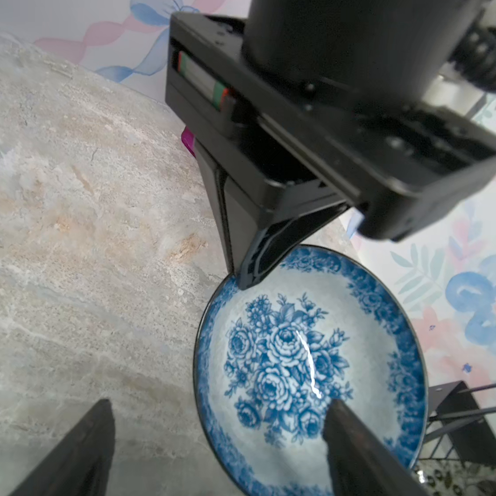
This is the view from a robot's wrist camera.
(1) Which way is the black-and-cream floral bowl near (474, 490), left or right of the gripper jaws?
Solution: Right.
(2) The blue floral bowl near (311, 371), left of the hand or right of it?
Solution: Right.
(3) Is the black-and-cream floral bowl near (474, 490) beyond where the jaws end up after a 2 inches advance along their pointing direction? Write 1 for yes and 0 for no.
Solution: 1
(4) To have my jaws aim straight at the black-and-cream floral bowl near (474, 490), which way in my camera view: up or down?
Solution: Down.
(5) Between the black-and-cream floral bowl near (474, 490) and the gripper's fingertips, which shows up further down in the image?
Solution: The black-and-cream floral bowl near (474, 490).
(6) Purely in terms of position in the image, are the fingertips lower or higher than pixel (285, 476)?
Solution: Higher.
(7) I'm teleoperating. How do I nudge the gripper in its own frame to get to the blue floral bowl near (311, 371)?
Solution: 2.0 inches to the right, 1.9 inches down, 2.4 inches forward.
